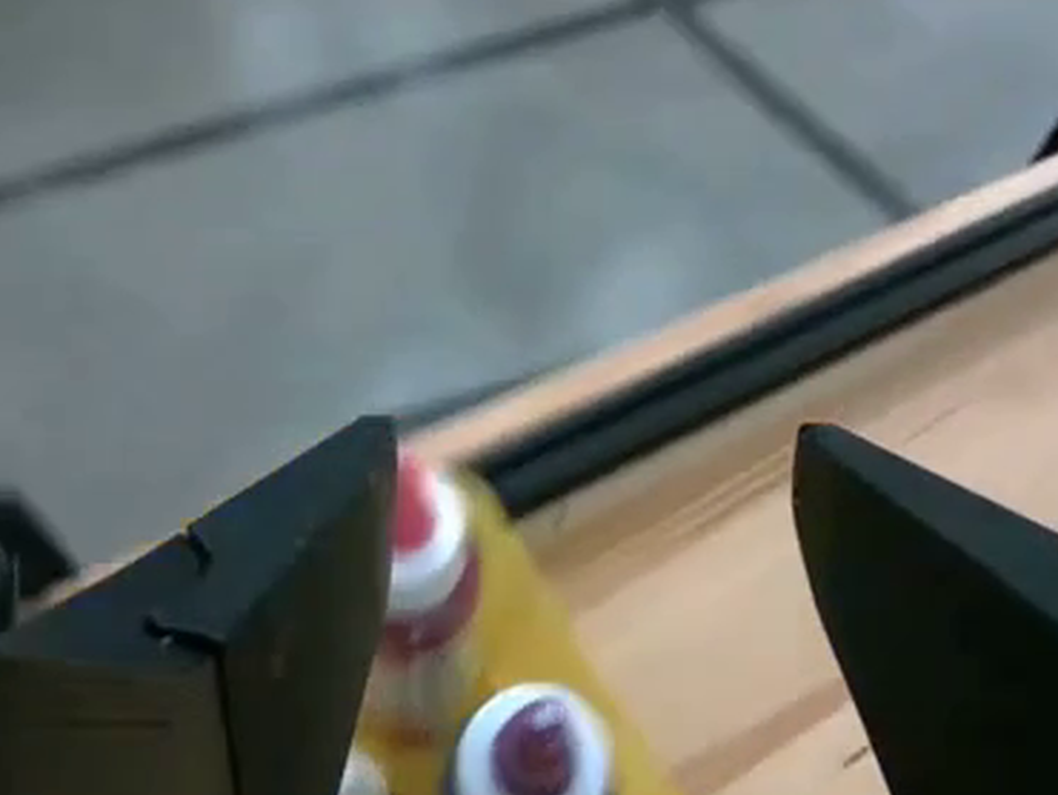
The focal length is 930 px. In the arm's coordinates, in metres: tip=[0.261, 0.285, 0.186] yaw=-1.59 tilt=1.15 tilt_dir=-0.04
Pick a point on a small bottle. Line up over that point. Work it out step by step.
Small bottle: at (533, 753)
Spot straight below the gripper: (568, 722)
Offset right in the picture ≈ -0.006 m
Offset up in the picture ≈ -0.005 m
Picture right, in the arm's axes = (cos(yaw), sin(yaw)) = (cos(-1.59), sin(-1.59)) = (-0.019, -1.000)
Picture up, in the arm's axes = (-sin(yaw), cos(yaw)) = (1.000, -0.019)
Move = offset right * picture right + offset up * picture up = -0.006 * (-0.019, -1.000) + (-0.005) * (1.000, -0.019) = (-0.005, 0.006) m
Target = tip + move = (0.261, 0.285) + (-0.005, 0.006) = (0.256, 0.291) m
Distance to move = sqrt((-0.005)^2 + 0.006^2) = 0.008 m
Lined up before the move (within 0.02 m)? 0.008 < 0.02, so yes
